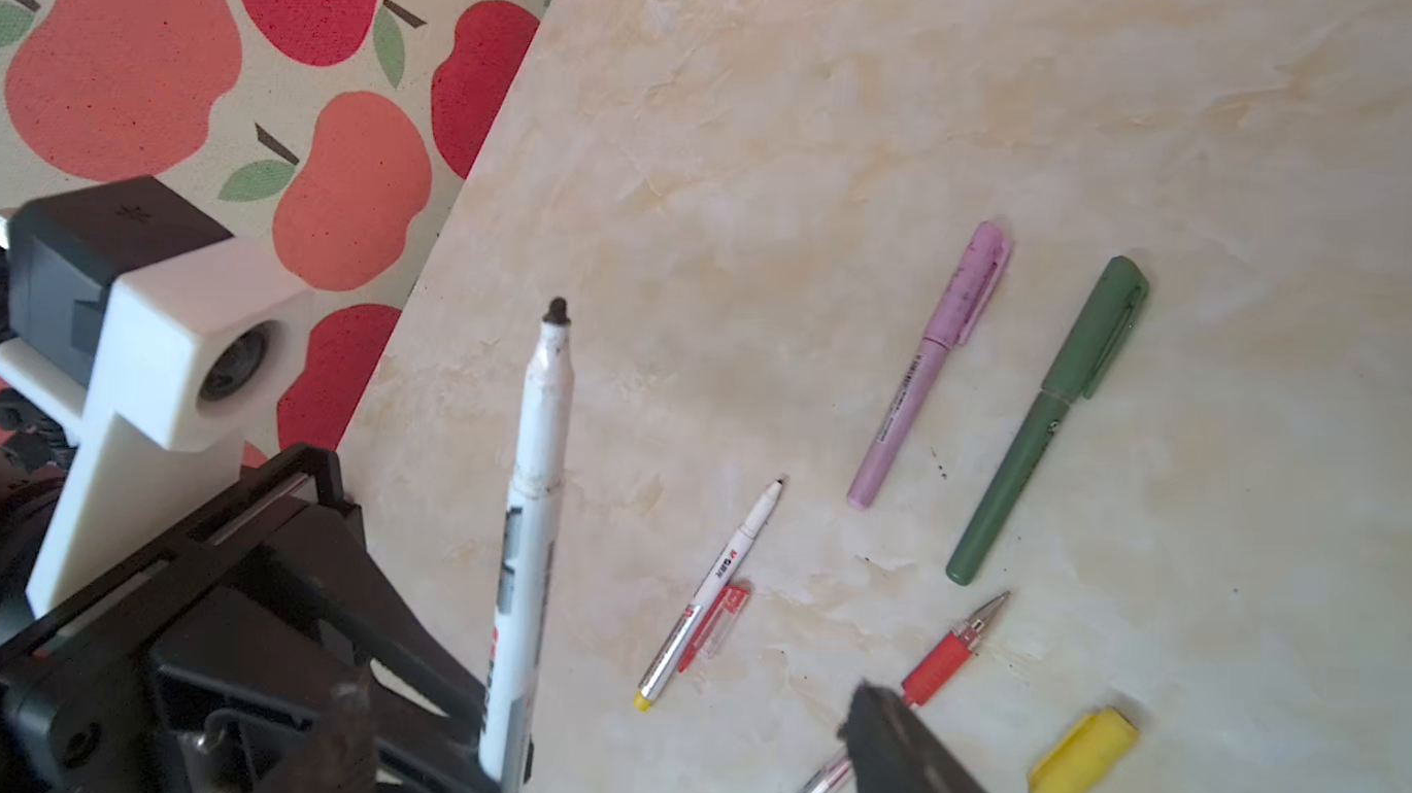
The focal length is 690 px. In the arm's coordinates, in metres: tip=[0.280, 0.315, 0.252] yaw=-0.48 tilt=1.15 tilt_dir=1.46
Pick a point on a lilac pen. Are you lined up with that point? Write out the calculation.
Lilac pen: pixel (928, 364)
Going straight down, the gripper lands at: (1021, 758)
Gap right in the picture ≈ 0.007 m (measured parallel to the ground, though from here the point appears left of the landing spot)
Gap up in the picture ≈ 0.145 m
Picture right, in the arm's axes = (cos(yaw), sin(yaw)) = (cos(-0.48), sin(-0.48)) = (0.887, -0.462)
Picture up, in the arm's axes = (-sin(yaw), cos(yaw)) = (0.462, 0.887)
Move = gap right × picture right + gap up × picture up = 0.007 × (0.887, -0.462) + 0.145 × (0.462, 0.887) = (0.073, 0.125) m
Target = tip + move = (0.280, 0.315) + (0.073, 0.125) = (0.353, 0.440) m
Distance to move = √(0.073² + 0.125²) = 0.145 m
Lined up (within 0.02 m)? 0.145 ≥ 0.02, so no
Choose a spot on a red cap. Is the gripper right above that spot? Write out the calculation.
Red cap: pixel (724, 614)
Going straight down, the gripper lands at: (1021, 758)
Gap right in the picture ≈ -0.118 m
Gap up in the picture ≈ 0.062 m
Picture right, in the arm's axes = (cos(yaw), sin(yaw)) = (cos(-0.48), sin(-0.48)) = (0.887, -0.462)
Picture up, in the arm's axes = (-sin(yaw), cos(yaw)) = (0.462, 0.887)
Move = gap right × picture right + gap up × picture up = -0.118 × (0.887, -0.462) + 0.062 × (0.462, 0.887) = (-0.076, 0.110) m
Target = tip + move = (0.280, 0.315) + (-0.076, 0.110) = (0.204, 0.425) m
Distance to move = √((-0.076)² + 0.110²) = 0.134 m
Lined up (within 0.02 m)? 0.134 ≥ 0.02, so no
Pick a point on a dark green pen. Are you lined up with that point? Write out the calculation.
Dark green pen: pixel (1047, 418)
Going straight down, the gripper lands at: (1021, 758)
Gap right in the picture ≈ 0.044 m
Gap up in the picture ≈ 0.109 m
Picture right, in the arm's axes = (cos(yaw), sin(yaw)) = (cos(-0.48), sin(-0.48)) = (0.887, -0.462)
Picture up, in the arm's axes = (-sin(yaw), cos(yaw)) = (0.462, 0.887)
Move = gap right × picture right + gap up × picture up = 0.044 × (0.887, -0.462) + 0.109 × (0.462, 0.887) = (0.089, 0.076) m
Target = tip + move = (0.280, 0.315) + (0.089, 0.076) = (0.369, 0.391) m
Distance to move = √(0.089² + 0.076²) = 0.117 m
Lined up (within 0.02 m)? 0.117 ≥ 0.02, so no
